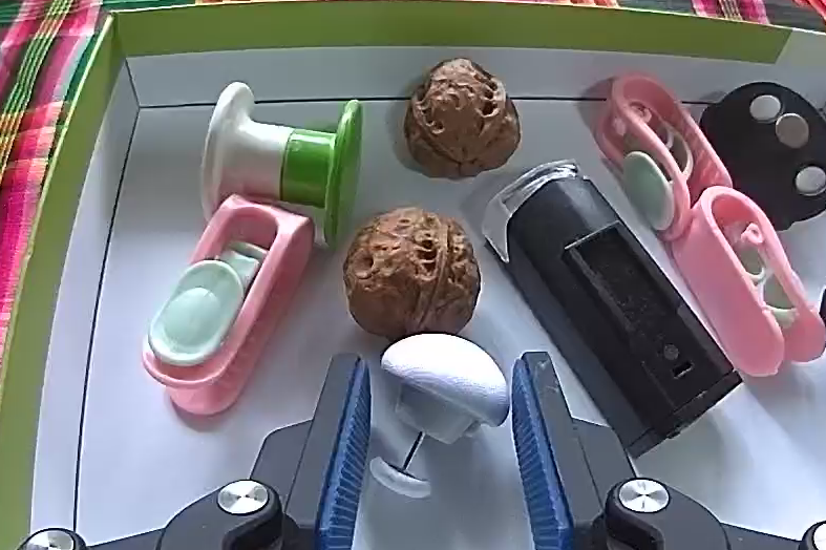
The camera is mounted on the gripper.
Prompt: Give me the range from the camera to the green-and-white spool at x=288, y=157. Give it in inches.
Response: The green-and-white spool at x=288, y=157 sits about 5.4 in away.

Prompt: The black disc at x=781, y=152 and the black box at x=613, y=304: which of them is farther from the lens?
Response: The black disc is more distant.

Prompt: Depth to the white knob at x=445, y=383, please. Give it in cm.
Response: 11.1 cm from the camera.

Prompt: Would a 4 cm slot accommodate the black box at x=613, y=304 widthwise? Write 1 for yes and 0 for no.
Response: 1

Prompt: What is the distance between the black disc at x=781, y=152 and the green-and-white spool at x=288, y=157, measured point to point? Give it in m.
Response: Close to 0.135 m.

